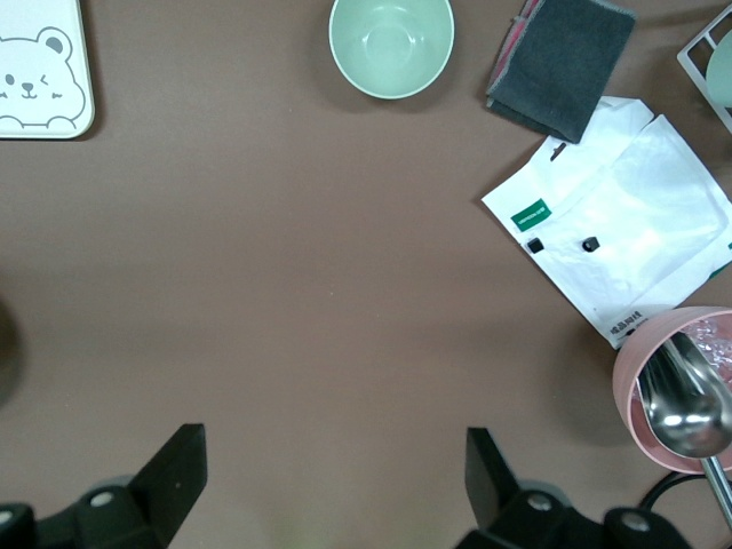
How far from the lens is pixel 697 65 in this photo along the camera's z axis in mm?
475

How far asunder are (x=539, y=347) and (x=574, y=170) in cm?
21.8

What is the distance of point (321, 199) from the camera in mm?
508

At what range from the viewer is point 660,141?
0.492m

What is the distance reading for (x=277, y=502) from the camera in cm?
60.8

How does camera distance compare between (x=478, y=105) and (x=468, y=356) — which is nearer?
(x=478, y=105)

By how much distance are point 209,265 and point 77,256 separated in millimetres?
157

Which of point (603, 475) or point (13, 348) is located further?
point (603, 475)

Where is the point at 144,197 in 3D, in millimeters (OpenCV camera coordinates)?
(-257, -91, 503)

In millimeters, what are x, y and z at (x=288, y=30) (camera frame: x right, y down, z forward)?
(-85, -260, 464)

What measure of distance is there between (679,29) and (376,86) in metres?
0.331

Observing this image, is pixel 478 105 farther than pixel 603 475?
No

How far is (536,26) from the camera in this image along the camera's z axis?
445 mm

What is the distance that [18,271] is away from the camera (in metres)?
0.522

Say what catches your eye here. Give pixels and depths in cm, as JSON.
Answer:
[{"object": "metal spoon", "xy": [687, 406], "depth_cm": 51.5}]

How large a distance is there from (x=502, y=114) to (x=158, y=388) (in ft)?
1.742

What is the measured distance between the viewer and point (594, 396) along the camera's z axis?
1.890ft

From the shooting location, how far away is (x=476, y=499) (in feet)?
0.431
